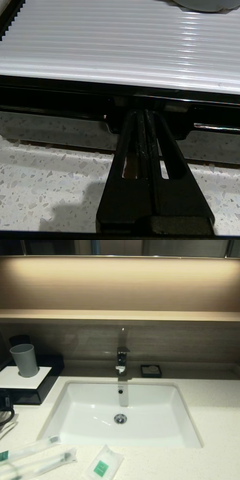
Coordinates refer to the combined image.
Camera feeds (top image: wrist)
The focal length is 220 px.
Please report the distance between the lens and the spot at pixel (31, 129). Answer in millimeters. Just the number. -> 142
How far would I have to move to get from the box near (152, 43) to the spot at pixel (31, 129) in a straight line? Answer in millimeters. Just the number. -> 93
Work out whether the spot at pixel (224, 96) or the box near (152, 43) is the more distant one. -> box near (152, 43)
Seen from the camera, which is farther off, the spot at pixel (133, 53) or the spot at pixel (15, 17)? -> spot at pixel (15, 17)
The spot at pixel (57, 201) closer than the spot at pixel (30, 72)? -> No.
